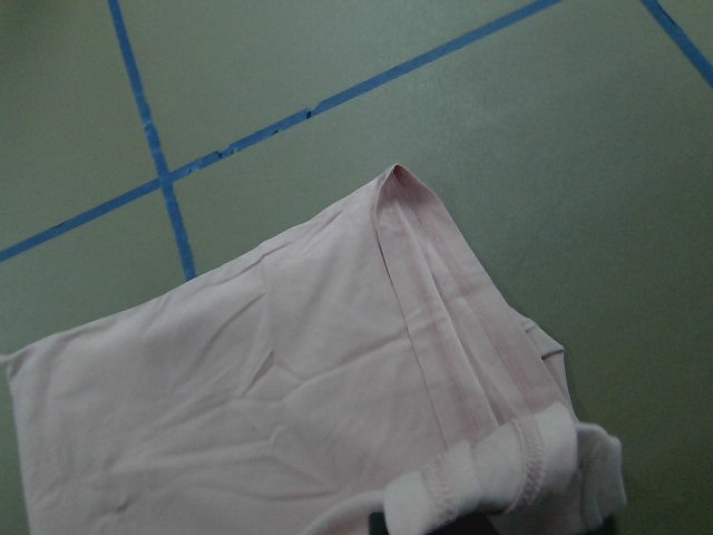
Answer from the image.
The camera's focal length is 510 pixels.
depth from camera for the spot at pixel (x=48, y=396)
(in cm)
I'd say 36.8 centimeters.
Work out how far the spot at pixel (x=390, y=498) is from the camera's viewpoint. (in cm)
I'd say 23.4 centimeters.
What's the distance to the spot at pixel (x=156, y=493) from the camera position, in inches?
The depth is 13.1 inches.
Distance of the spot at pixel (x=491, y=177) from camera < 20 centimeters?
Nope
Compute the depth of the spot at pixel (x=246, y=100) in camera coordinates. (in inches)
Approximately 16.6 inches.
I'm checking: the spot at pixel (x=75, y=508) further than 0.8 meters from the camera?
Nope
